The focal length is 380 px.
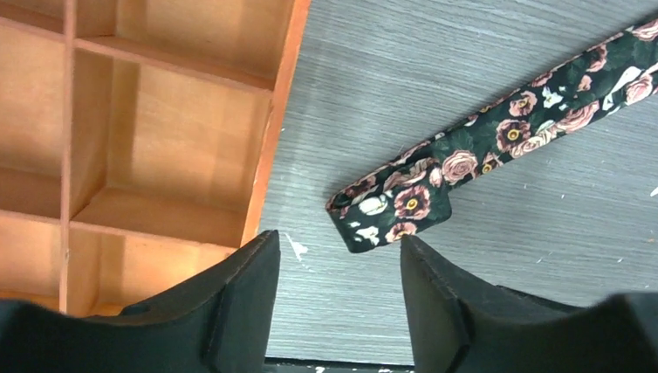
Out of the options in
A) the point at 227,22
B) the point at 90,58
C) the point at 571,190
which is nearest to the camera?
the point at 90,58

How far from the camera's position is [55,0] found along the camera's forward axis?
18.7cm

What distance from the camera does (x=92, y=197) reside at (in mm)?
205

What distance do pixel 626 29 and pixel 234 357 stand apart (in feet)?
0.941

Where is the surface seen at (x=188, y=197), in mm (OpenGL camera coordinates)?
(-85, -7, -231)

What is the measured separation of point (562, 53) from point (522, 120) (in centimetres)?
4.9

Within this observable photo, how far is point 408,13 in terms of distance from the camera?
21.0 centimetres

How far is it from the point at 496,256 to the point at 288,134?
0.604 feet

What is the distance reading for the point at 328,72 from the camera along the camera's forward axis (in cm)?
21.7

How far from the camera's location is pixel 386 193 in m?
0.217

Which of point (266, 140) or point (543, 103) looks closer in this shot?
point (266, 140)

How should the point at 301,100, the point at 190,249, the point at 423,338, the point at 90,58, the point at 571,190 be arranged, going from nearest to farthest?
the point at 423,338, the point at 90,58, the point at 301,100, the point at 190,249, the point at 571,190

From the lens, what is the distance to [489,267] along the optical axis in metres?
0.286

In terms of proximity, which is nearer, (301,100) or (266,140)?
(266,140)

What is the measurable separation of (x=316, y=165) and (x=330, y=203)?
0.025 meters

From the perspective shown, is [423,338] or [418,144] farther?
[418,144]

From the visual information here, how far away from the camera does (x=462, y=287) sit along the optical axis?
0.284ft

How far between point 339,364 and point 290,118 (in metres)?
0.205

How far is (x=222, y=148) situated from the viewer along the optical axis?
223mm

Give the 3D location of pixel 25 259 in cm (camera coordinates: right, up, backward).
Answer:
(-18.4, -4.4, -23.3)

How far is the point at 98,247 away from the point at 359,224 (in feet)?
0.516

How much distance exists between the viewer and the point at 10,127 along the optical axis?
205 mm

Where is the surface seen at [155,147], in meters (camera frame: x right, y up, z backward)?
(-0.098, 0.022, -0.218)
